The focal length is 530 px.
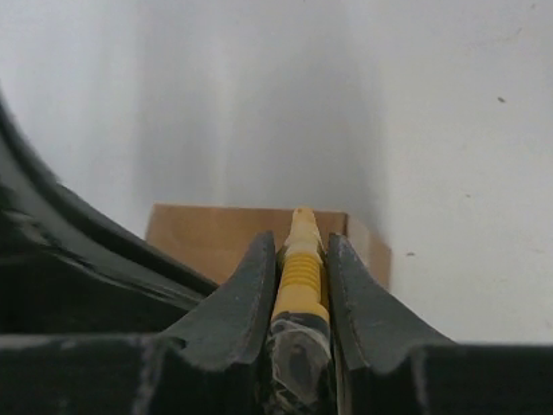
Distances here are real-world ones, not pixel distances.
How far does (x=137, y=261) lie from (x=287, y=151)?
207mm

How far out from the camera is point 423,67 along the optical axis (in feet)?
1.144

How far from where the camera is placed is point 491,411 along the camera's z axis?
0.032 meters

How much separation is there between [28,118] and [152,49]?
0.457 ft

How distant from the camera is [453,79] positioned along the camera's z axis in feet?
1.109

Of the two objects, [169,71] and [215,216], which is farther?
[169,71]

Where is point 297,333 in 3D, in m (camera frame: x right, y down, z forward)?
(0.003, 0.020, 0.085)

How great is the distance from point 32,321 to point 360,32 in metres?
0.305

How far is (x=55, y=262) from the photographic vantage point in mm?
141

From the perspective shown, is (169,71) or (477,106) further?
(169,71)

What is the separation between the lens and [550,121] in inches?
12.08

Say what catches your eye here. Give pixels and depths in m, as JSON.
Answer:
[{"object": "yellow utility knife", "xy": [301, 269], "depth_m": 0.113}]

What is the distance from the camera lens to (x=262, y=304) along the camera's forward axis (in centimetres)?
9.6

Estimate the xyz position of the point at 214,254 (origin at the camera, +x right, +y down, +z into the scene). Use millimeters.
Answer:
(-30, 23, 263)

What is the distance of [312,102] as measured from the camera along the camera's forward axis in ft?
1.238

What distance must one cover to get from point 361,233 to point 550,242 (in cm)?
11.5

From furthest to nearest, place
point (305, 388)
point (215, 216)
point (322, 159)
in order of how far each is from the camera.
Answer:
point (322, 159) → point (215, 216) → point (305, 388)

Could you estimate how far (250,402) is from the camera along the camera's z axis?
6.7cm
